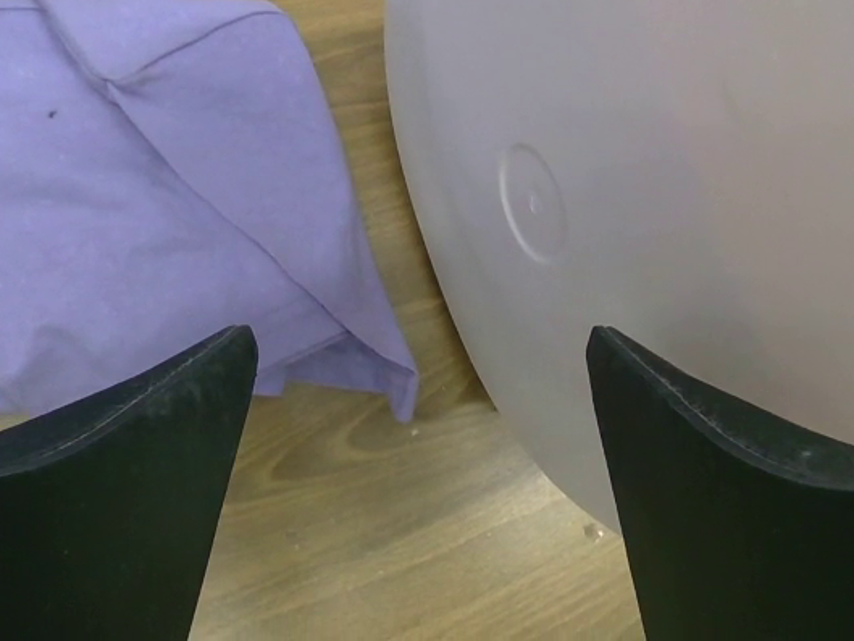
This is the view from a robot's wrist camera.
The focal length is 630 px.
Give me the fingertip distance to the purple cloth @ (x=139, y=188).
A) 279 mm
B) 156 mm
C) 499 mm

B

